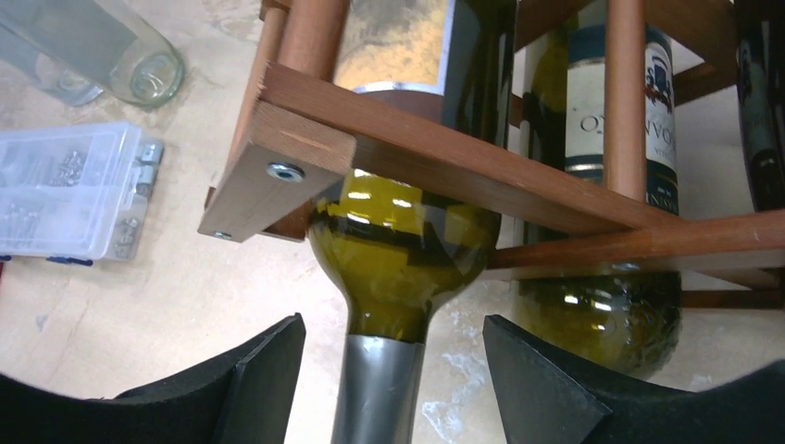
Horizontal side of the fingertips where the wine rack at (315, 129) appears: left
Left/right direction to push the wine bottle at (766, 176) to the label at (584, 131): left.
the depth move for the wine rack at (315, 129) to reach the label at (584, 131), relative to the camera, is farther
